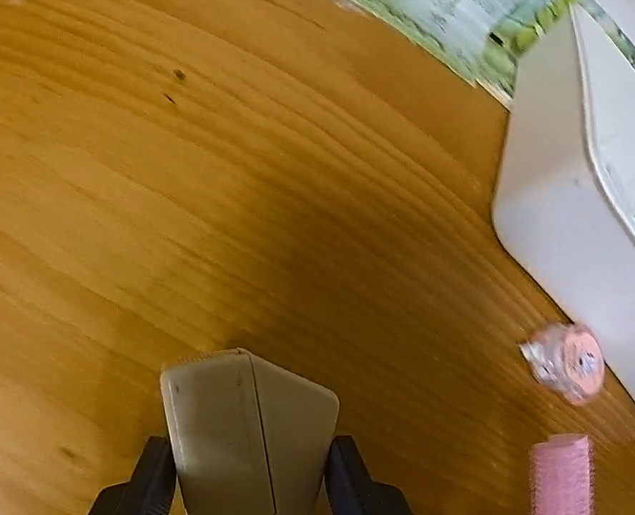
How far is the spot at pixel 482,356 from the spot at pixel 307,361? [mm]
That's roughly 101 mm.

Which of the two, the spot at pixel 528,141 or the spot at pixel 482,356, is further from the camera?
The spot at pixel 528,141 is further.

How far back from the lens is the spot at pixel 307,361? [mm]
Approximately 174 mm.

